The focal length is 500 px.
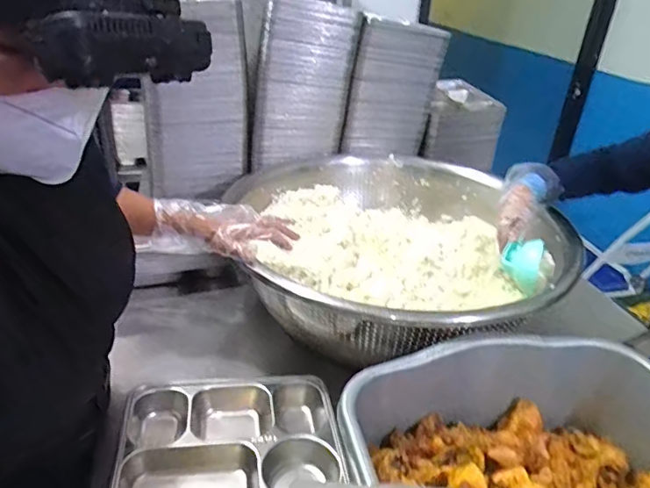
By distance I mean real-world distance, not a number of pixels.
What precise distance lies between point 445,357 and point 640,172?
63.4 centimetres

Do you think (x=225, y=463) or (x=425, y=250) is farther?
(x=425, y=250)

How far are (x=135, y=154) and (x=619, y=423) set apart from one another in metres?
1.97

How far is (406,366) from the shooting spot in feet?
2.14

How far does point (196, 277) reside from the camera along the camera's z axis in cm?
110.3

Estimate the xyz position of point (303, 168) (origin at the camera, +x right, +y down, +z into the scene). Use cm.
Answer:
(-5.0, -18.1, 121.2)

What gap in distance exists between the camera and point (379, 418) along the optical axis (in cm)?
72.3

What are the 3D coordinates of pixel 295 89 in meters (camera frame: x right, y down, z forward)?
(-0.074, -0.387, 1.260)

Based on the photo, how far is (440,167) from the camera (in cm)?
126.5

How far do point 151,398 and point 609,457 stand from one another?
63.6 cm

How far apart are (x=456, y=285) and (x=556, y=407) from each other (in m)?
0.28

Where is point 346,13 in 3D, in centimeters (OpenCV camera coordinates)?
(5.4, -56.1, 122.0)

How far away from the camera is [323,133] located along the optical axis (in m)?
1.32

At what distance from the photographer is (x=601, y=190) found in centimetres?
102.9

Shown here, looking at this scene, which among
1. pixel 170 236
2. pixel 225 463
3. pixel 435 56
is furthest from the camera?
pixel 435 56

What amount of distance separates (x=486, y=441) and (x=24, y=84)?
63.5 cm

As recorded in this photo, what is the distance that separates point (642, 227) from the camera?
88.16 inches

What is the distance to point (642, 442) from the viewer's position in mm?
703

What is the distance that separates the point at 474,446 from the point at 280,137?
0.89 meters

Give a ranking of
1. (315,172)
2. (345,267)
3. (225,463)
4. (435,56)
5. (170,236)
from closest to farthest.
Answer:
1. (225,463)
2. (170,236)
3. (345,267)
4. (315,172)
5. (435,56)

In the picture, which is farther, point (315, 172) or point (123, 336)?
point (315, 172)

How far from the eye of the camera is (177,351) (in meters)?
0.88
